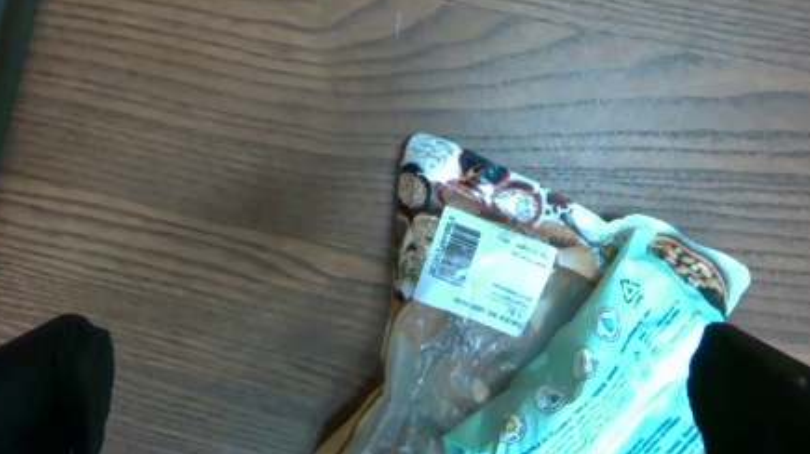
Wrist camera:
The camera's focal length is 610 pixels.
How far ahead of the fingertips, along the approach axis, is the teal packet at (591, 412)? In cm, please. No need to be exact. Use a full sentence. Answer: Along the gripper's pointing direction, the teal packet at (591, 412) lies ahead of the fingertips by 8 cm.
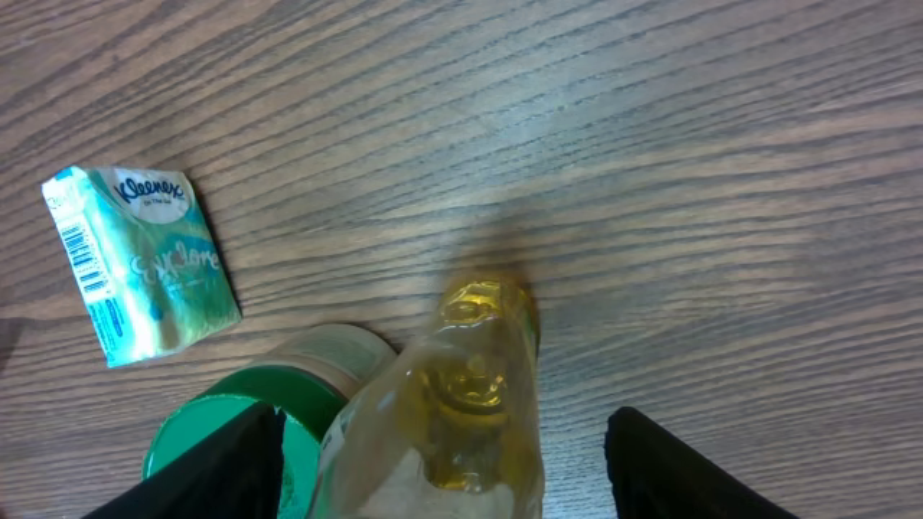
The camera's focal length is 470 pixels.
How far ahead of the fingertips, along the approach axis, is the green-lidded jar? In cm, please. No need to be exact. Use a full sentence. Answer: Along the gripper's pointing direction, the green-lidded jar lies ahead of the fingertips by 5 cm.
